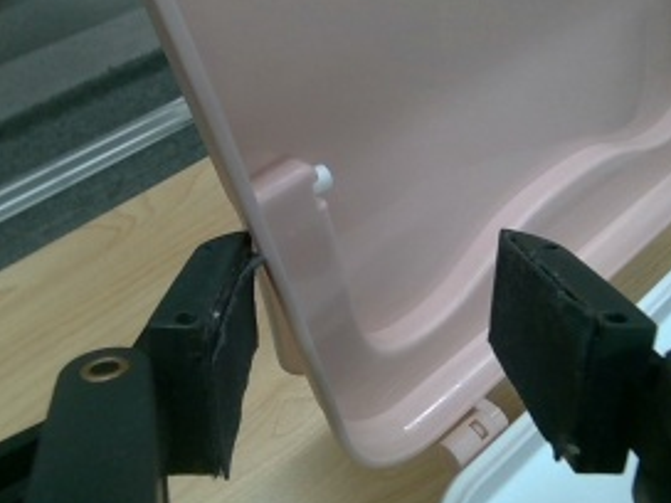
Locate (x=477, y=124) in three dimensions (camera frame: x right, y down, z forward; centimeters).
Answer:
(4.3, -3.8, 16.2)

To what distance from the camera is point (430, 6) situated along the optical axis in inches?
5.44

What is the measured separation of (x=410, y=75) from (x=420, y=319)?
7.3 cm

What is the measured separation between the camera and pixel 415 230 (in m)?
0.160

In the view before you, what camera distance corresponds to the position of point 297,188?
109 millimetres

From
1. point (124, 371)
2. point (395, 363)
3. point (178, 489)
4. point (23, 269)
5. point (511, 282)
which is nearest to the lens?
point (124, 371)

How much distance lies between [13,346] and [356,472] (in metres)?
0.204

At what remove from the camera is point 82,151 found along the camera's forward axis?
118.9 centimetres

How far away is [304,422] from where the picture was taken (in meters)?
0.282

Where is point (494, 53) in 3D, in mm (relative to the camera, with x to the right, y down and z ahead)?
(46, -58, 156)

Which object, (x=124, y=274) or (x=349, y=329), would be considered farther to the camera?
(x=124, y=274)

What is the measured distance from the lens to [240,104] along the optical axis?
0.333ft

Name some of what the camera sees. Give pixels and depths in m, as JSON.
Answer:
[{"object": "lid", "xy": [489, 94], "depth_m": 0.161}]

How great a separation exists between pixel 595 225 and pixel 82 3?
1.687m

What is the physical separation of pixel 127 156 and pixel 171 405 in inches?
48.05

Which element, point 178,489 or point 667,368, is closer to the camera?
point 667,368

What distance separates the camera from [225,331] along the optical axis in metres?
0.077

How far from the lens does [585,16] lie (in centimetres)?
17.3
